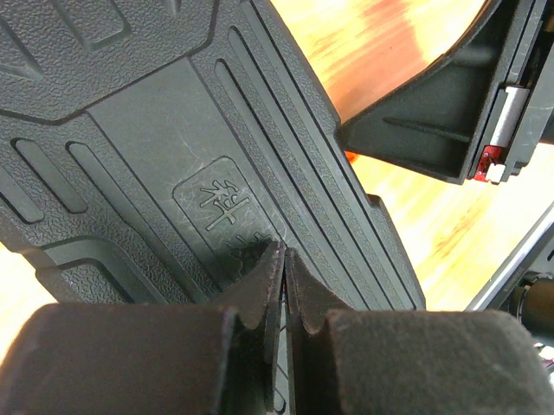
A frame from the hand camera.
### Depth of the spot at x=462, y=16 from the viewer?
Options: 171 mm | 277 mm
277 mm

### Where along the depth axis is the spot at x=46, y=36, counting from the camera?
Options: 178 mm | 36 mm | 105 mm | 62 mm
105 mm

### Find the distance between the spot at x=500, y=285 and the spot at x=217, y=71.
Options: 725 mm | 69 mm | 150 mm | 330 mm
330 mm

### From the spot at x=46, y=36, how far is the spot at x=462, y=16?
Options: 569 mm | 302 mm | 1073 mm
302 mm

### Is the spot at x=484, y=44 at less than 60 mm from the camera?
Options: Yes | No
No

### Let me know the depth of the spot at x=223, y=35.
Options: 88 mm | 198 mm | 132 mm | 298 mm
132 mm

